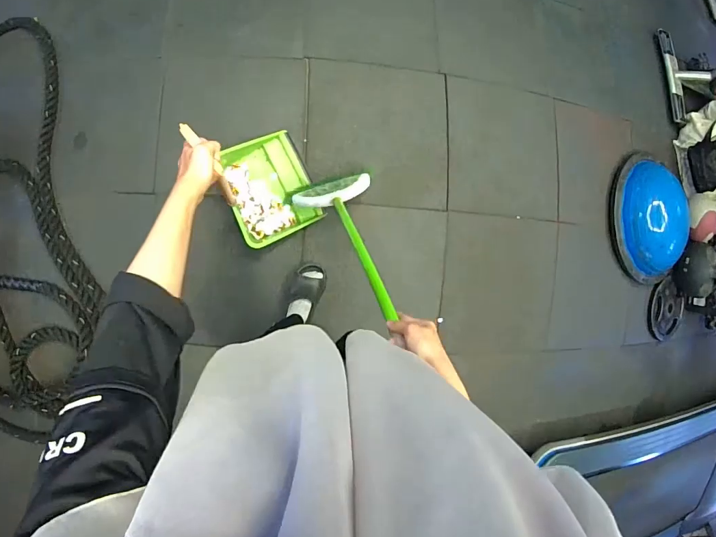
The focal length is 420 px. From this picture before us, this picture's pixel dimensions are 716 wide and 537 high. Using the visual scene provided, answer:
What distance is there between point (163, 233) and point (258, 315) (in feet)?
2.800

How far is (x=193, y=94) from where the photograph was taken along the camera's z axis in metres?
1.259

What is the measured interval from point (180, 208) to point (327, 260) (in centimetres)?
87.3

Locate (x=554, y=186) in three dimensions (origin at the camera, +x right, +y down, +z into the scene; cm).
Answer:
(77.0, -29.0, 147.4)

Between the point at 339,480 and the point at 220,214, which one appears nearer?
the point at 339,480

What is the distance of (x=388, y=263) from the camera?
56.41 inches

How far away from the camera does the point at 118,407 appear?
0.248 metres

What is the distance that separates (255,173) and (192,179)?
0.830m

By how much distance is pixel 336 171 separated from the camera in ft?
4.432

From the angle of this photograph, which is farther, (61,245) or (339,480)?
(61,245)

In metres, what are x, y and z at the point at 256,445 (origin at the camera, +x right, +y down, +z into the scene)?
(-0.061, 0.117, 0.254)

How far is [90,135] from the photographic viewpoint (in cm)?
116.2

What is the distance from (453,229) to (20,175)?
1515 mm

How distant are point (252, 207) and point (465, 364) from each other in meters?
0.878

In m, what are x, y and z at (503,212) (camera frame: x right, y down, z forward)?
(0.525, -0.187, 1.430)

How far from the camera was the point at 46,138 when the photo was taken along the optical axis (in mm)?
1092

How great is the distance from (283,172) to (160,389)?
108.5 cm

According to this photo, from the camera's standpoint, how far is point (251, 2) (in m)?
1.250

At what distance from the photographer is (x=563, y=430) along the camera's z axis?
1.465 m

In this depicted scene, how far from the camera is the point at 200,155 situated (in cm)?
49.1
